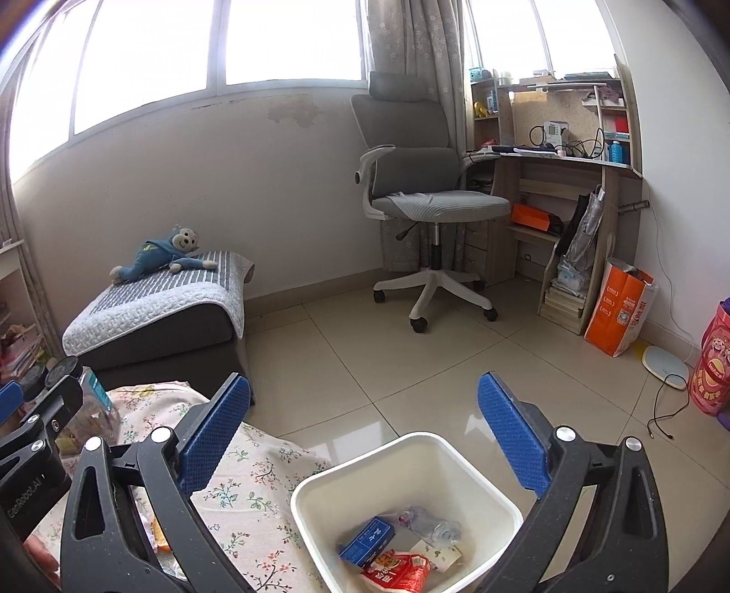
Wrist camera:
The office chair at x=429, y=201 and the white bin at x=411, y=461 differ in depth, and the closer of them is the white bin.
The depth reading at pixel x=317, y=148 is 114.3 cm.
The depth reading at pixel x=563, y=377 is 73.4 cm.
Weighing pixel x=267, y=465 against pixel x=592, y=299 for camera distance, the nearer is pixel x=267, y=465.
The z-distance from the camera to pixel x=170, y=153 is 85.3 cm.
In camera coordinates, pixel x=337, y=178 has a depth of 124.0 cm.
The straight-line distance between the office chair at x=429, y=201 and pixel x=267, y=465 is 81.9 cm.
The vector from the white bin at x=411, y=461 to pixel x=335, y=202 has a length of 117.2 cm.
